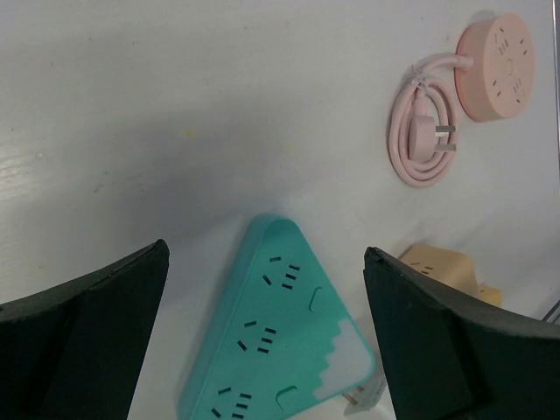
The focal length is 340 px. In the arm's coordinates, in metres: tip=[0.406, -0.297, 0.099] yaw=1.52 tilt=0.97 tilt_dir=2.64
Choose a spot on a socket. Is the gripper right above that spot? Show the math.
Socket: at (284, 347)
Spot straight below the gripper: (200, 234)
Error right in the picture ~ 0.043 m
Error up in the picture ~ -0.071 m
Picture right, in the arm's axes = (cos(yaw), sin(yaw)) = (cos(1.52), sin(1.52)) = (0.051, 0.999)
Picture up, in the arm's axes = (-sin(yaw), cos(yaw)) = (-0.999, 0.051)
Move = error right * picture right + error up * picture up = 0.043 * (0.051, 0.999) + (-0.071) * (-0.999, 0.051) = (0.073, 0.039) m
Target = tip + move = (0.406, -0.297) + (0.073, 0.039) = (0.479, -0.258) m
Distance to move = sqrt(0.073**2 + 0.039**2) = 0.083 m
Lined up (within 0.02 m)? 0.083 >= 0.02, so no
